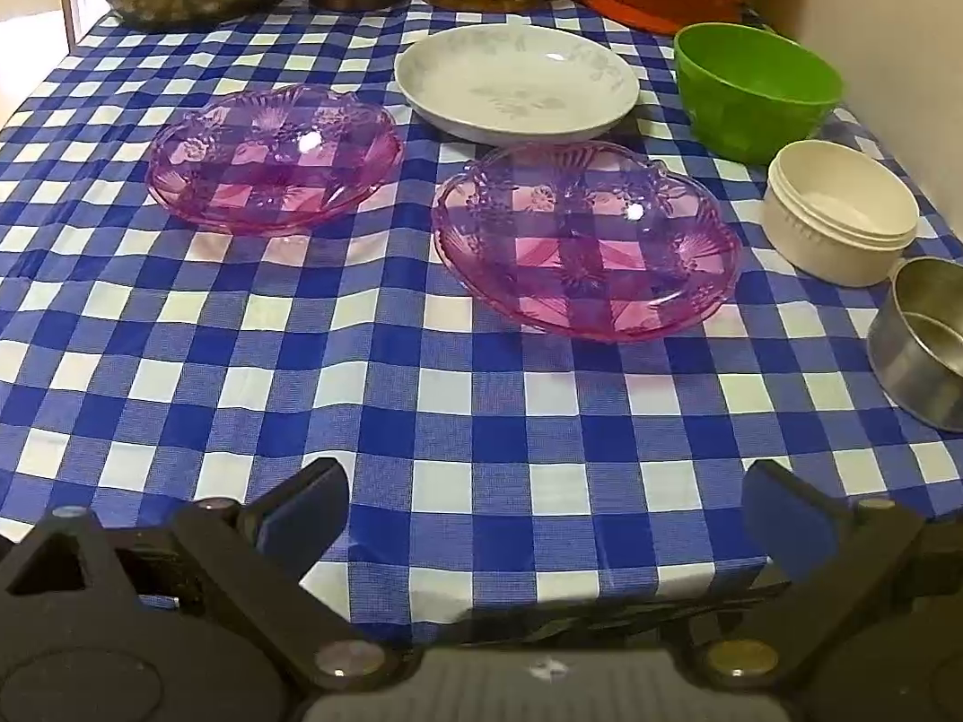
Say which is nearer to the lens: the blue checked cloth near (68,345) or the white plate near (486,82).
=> The blue checked cloth.
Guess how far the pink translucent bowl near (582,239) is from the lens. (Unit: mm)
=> About 441 millimetres.
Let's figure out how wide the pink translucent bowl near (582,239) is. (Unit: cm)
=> About 20.3 centimetres.
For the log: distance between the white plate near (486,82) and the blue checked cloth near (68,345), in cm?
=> About 40.3 centimetres.
